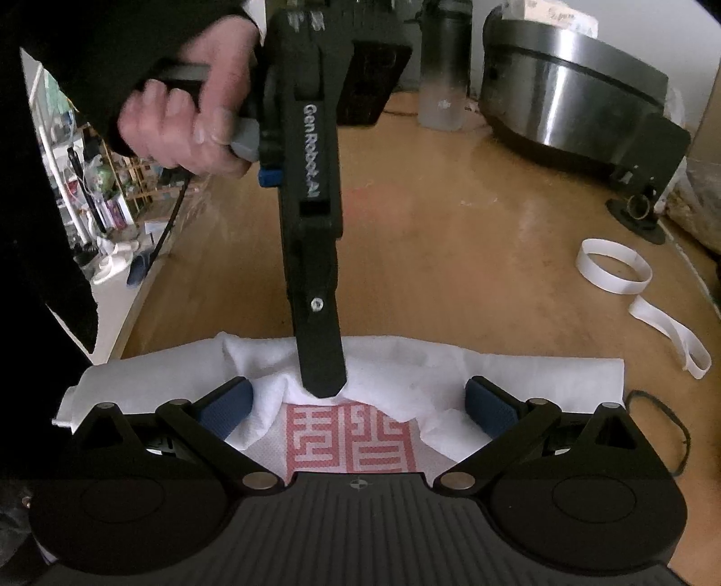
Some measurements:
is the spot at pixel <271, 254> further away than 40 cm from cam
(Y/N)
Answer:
N
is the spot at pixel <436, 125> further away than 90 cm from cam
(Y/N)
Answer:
N
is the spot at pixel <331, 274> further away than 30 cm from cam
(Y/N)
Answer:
N
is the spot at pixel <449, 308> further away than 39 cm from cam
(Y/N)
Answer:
N
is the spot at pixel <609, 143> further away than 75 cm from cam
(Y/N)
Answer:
N
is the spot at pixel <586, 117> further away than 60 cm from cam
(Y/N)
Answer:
N
